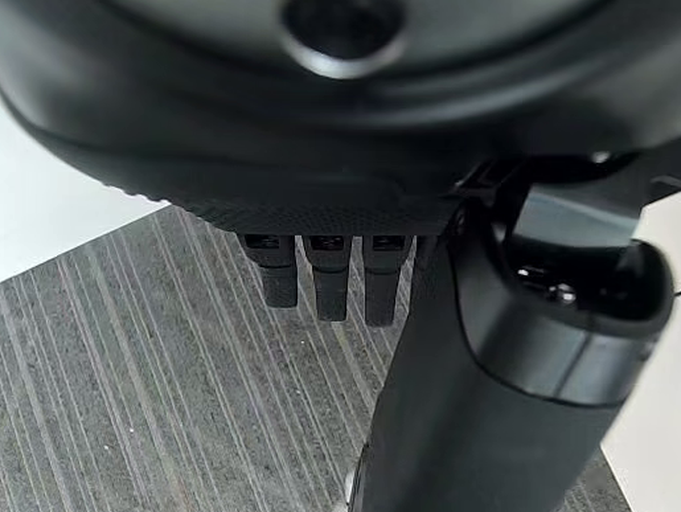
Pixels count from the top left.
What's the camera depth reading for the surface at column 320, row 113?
roughly 2.1 inches
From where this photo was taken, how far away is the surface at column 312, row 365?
roughly 21.7 inches
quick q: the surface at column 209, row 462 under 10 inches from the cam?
nope
